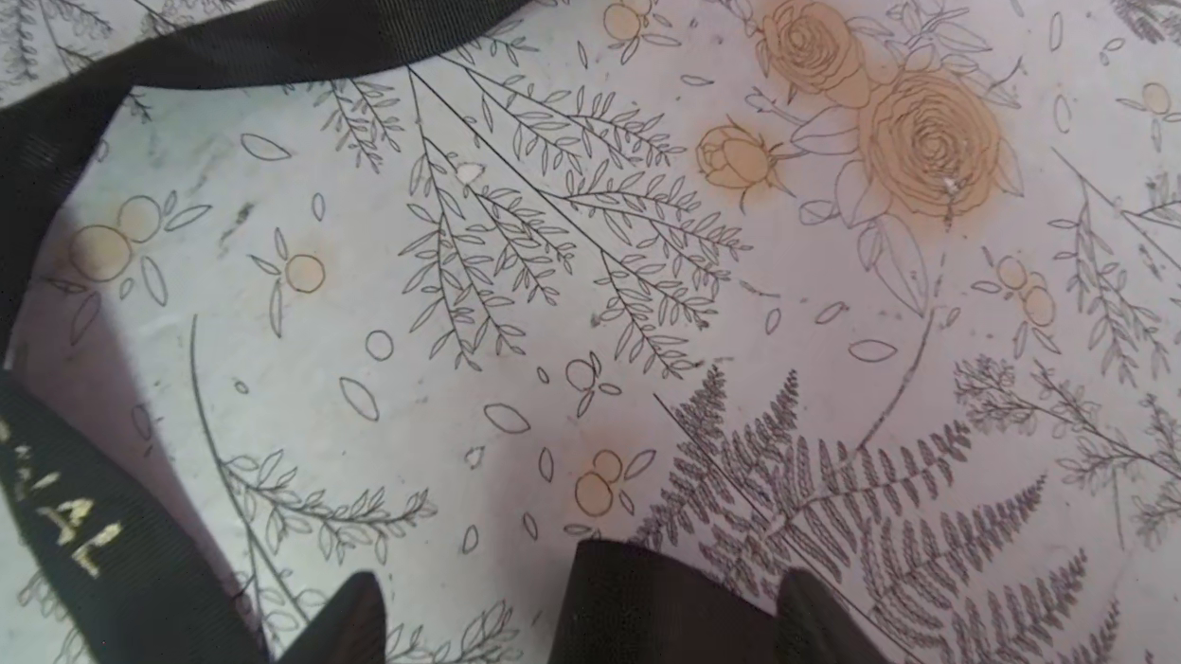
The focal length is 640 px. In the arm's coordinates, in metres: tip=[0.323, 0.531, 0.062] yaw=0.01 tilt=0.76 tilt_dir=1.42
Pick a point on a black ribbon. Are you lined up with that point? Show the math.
Black ribbon: at (177, 652)
Going straight down, the gripper lands at: (542, 563)
Offset right in the picture: about -0.069 m
Offset up in the picture: about -0.013 m
Picture right, in the arm's axes = (cos(yaw), sin(yaw)) = (cos(0.01), sin(0.01)) = (1.000, 0.010)
Picture up, in the arm's axes = (-sin(yaw), cos(yaw)) = (-0.010, 1.000)
Move = offset right * picture right + offset up * picture up = -0.069 * (1.000, 0.010) + (-0.013) * (-0.010, 1.000) = (-0.069, -0.014) m
New position = tip + move = (0.323, 0.531) + (-0.069, -0.014) = (0.254, 0.517) m
Distance to move = sqrt((-0.069)^2 + (-0.014)^2) = 0.070 m
Lined up (within 0.02 m)? 0.070 >= 0.02, so no
